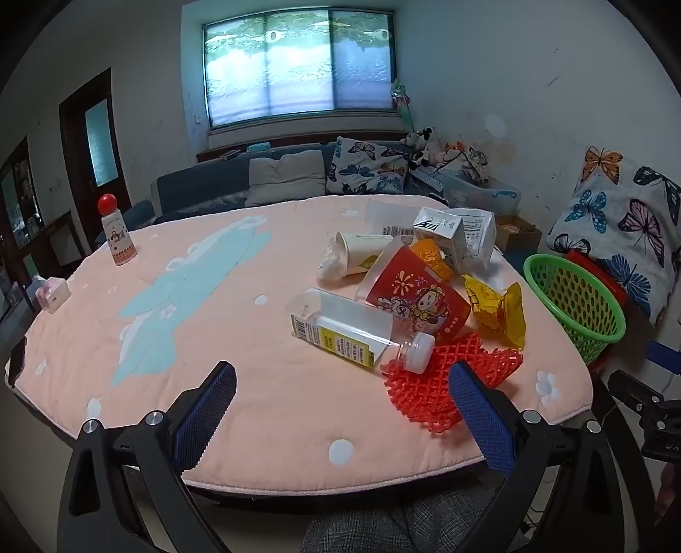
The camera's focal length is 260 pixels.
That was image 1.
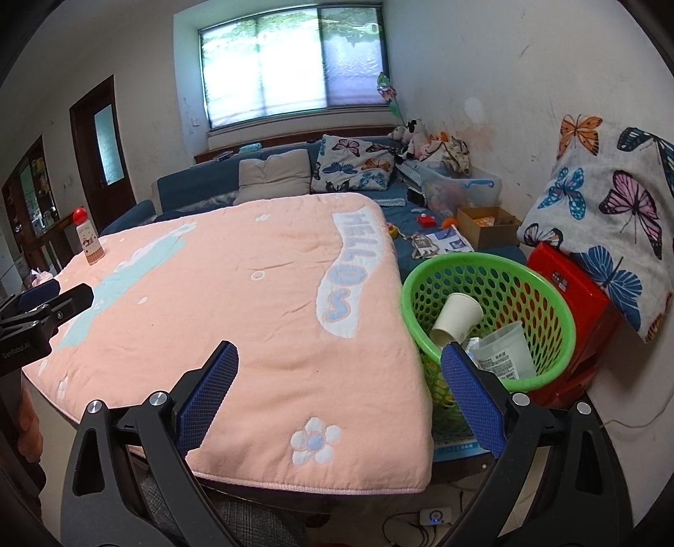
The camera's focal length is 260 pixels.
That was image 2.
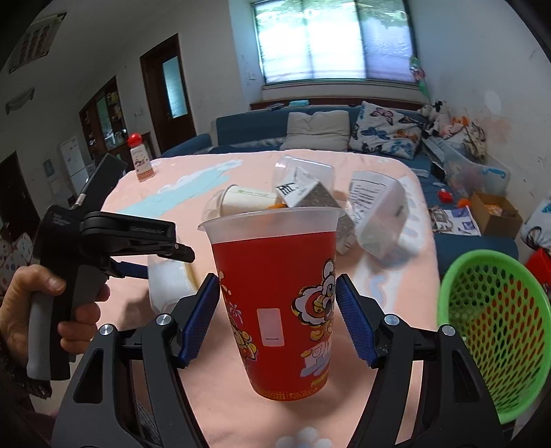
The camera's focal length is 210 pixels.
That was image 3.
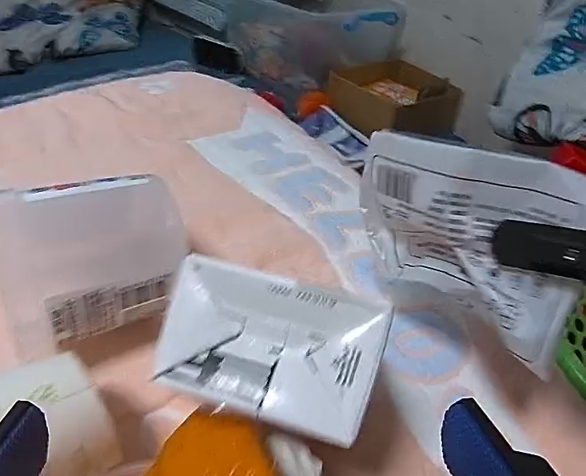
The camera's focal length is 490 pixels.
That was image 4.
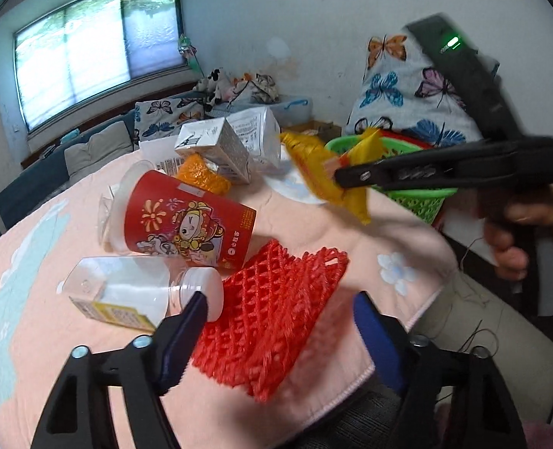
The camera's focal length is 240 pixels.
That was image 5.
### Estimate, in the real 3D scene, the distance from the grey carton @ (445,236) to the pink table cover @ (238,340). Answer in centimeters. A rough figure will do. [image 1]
approximately 30 cm

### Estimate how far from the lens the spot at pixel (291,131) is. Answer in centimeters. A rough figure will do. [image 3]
approximately 188 cm

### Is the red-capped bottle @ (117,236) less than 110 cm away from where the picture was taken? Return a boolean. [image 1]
true

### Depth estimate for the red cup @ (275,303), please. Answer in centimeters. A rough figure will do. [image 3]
approximately 9 cm

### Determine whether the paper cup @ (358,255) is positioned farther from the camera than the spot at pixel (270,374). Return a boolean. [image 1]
true

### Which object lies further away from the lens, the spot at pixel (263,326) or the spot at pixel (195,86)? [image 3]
the spot at pixel (195,86)

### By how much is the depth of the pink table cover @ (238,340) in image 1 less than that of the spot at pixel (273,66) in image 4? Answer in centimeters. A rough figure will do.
88 cm

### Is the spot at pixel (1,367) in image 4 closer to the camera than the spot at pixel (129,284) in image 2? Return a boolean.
true

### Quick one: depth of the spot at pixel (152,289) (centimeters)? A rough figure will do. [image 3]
approximately 21 cm

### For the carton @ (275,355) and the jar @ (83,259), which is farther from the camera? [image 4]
the jar

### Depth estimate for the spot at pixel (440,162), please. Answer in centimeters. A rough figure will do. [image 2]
approximately 136 cm

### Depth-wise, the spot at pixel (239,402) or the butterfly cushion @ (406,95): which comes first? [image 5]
the spot at pixel (239,402)

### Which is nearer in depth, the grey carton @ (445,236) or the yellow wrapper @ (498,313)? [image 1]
the yellow wrapper

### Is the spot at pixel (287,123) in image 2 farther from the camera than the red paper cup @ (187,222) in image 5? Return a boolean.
true

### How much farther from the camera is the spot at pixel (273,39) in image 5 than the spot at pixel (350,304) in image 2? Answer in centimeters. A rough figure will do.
86 cm

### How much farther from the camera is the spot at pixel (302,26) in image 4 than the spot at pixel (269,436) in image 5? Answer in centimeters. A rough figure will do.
95 cm

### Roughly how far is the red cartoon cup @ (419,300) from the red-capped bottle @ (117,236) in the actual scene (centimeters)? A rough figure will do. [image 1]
approximately 70 cm

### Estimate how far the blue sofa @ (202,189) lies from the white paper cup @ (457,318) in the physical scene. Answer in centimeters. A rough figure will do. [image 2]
approximately 225 cm

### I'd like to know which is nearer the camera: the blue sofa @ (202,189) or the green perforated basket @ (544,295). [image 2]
the green perforated basket

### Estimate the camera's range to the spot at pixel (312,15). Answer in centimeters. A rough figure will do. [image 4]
approximately 100 cm

